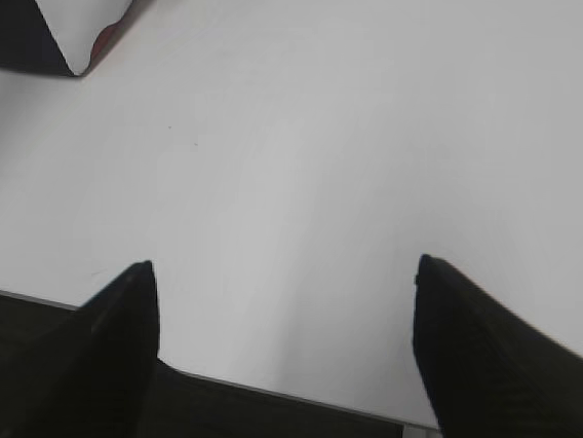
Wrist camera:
Prompt: How far away does pixel x=52, y=208 sit from the point where this was shot? No need to be exact. Reply in plain English.
Response: From where the picture was taken, pixel x=52, y=208 is about 0.37 m away.

Prompt: Which one is closer to the lens, pixel x=332, y=300 or pixel x=76, y=89, in this image? Reply in plain English.
Response: Between pixel x=332, y=300 and pixel x=76, y=89, the lens is nearest to pixel x=332, y=300.

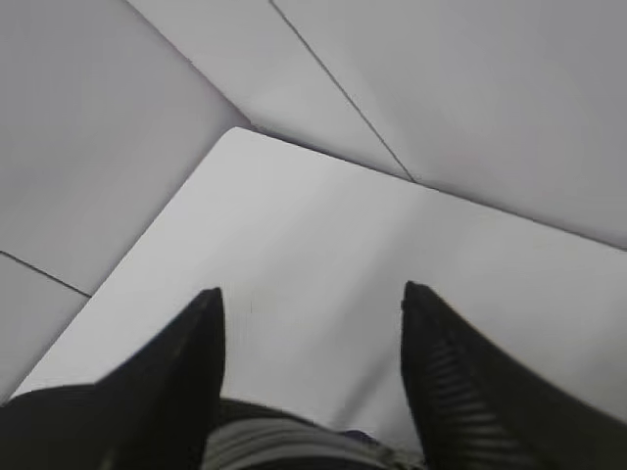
Prompt: How far away does pixel x=289, y=236 sit from the point where this was shot? No need to be exact. Reply in plain English.
Response: From where the picture was taken, pixel x=289, y=236 is about 0.49 m away.

Prompt: Which one is closer to the lens, pixel x=449, y=426 or pixel x=445, y=235, in this image? Reply in plain English.
Response: Between pixel x=449, y=426 and pixel x=445, y=235, the lens is nearest to pixel x=449, y=426.

